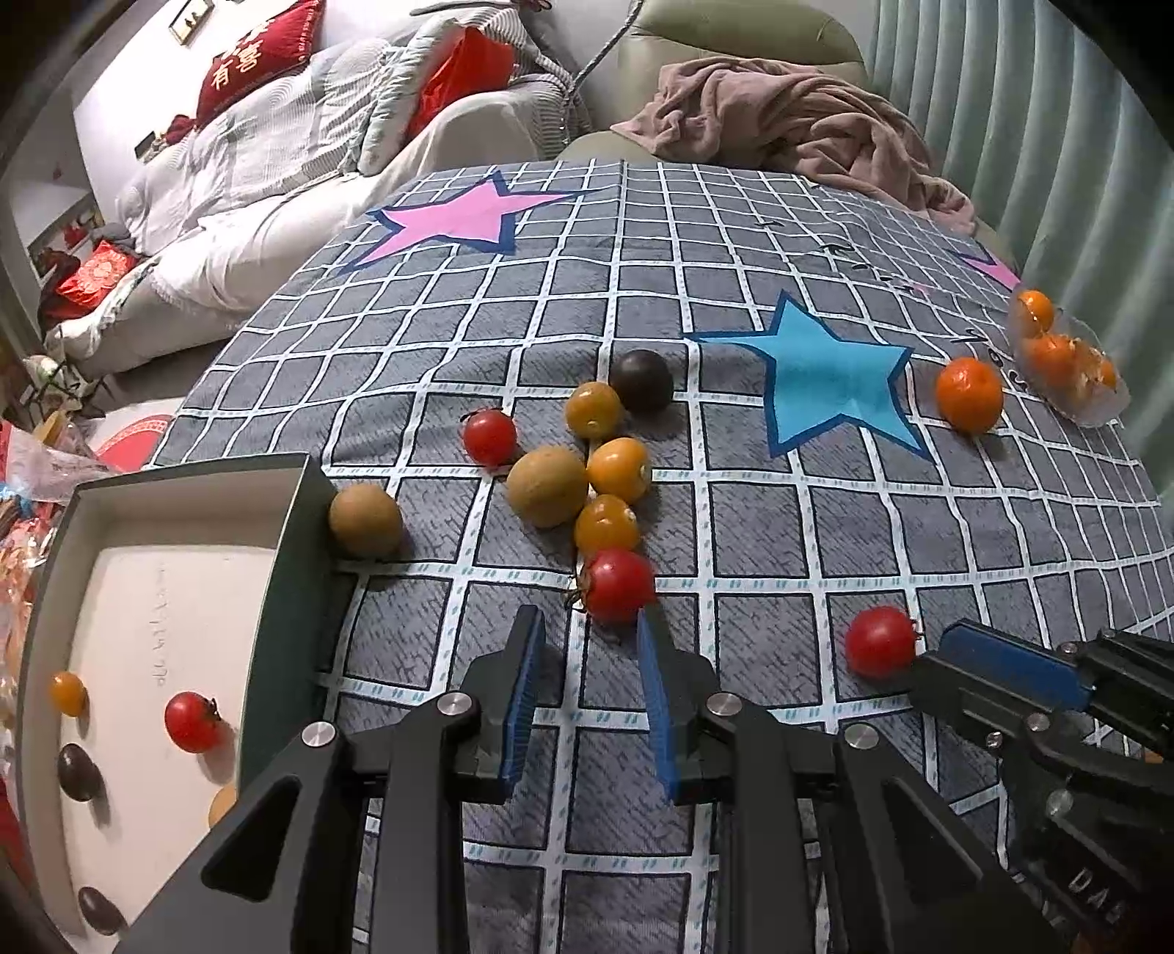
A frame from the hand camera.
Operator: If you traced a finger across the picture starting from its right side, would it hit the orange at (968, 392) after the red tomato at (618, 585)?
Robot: No
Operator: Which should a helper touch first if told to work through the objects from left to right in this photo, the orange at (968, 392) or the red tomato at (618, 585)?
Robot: The red tomato
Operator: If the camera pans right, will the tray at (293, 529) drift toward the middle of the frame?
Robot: No
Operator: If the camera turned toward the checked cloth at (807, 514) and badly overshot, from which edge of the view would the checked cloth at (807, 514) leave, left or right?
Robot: Left
